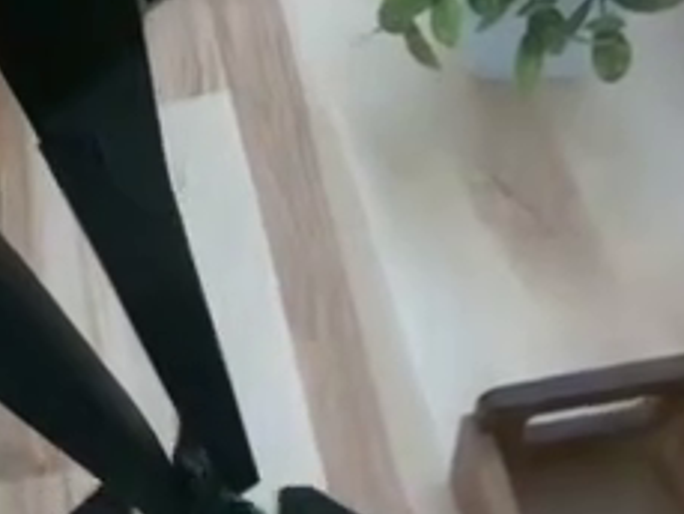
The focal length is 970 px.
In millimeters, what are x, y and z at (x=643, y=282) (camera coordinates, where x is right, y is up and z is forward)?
(114, -11, 415)

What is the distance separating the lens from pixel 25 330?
4.54 inches

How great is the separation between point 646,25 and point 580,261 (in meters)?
0.138

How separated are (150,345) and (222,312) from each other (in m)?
0.291

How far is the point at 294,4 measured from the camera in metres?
0.516

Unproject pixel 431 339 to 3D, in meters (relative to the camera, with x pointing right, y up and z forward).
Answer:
(0.033, -0.033, 0.401)

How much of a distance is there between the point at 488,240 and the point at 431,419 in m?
0.087

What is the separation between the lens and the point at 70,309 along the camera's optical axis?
0.410 metres

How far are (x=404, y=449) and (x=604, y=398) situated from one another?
82 millimetres

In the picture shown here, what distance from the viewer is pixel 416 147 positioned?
45.9 centimetres

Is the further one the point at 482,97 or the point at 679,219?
the point at 482,97

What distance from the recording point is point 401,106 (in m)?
0.474

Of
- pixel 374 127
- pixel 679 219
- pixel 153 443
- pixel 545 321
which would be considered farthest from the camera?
pixel 374 127

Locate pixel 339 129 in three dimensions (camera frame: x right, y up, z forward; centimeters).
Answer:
(-0.4, 5.8, 46.6)

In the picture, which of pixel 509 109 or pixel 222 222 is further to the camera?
pixel 509 109

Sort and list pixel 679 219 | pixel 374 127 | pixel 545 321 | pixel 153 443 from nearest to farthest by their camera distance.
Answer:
pixel 153 443, pixel 545 321, pixel 679 219, pixel 374 127

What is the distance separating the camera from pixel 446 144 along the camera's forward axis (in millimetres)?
460

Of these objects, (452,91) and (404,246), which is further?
(452,91)

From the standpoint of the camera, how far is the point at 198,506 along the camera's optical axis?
0.411ft

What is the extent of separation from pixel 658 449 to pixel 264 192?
0.193m

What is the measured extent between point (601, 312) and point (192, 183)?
7.10 inches

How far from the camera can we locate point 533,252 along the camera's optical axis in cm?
42.5

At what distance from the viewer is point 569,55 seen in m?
0.470
